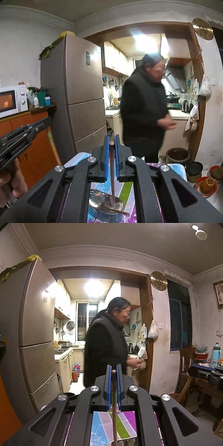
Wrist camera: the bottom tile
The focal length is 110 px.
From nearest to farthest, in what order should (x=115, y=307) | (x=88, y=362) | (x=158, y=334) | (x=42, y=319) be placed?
1. (x=88, y=362)
2. (x=115, y=307)
3. (x=42, y=319)
4. (x=158, y=334)

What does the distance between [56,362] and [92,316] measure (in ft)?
7.820

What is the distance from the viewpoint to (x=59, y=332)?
3.077m

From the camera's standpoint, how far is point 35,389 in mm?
585

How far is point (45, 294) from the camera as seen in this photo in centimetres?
80.8

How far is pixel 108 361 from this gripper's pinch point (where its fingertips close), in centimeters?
49.2

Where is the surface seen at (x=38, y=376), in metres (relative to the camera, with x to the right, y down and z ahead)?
(-0.602, 0.331, 0.663)

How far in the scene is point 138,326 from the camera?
6.008ft

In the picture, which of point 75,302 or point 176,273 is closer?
point 176,273

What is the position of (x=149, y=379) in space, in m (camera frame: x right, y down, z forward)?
(0.587, 0.687, 1.445)

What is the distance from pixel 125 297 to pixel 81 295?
183.9 cm

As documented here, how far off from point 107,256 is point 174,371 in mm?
2213

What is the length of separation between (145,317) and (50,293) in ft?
4.402

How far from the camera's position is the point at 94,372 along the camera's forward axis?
0.608m

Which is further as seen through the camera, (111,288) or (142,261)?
(111,288)

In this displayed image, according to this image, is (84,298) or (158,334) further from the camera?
(84,298)

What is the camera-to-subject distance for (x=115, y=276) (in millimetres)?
1482

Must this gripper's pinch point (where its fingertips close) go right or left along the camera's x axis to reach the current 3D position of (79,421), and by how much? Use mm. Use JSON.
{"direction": "left", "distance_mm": 21}

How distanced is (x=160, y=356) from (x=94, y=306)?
2812mm

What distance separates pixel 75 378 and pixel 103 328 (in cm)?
222.0

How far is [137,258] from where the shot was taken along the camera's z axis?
1.374m

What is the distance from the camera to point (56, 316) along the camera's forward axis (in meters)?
2.590

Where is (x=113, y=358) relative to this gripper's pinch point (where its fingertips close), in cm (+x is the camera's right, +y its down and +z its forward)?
(0.8, 10.4, 49.1)

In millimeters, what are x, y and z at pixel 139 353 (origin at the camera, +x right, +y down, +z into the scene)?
(427, 277, 1533)

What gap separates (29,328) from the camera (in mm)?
607

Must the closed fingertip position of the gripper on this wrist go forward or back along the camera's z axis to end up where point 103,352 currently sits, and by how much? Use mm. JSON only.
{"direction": "forward", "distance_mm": 480}

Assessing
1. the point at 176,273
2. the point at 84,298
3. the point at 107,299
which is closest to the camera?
the point at 176,273
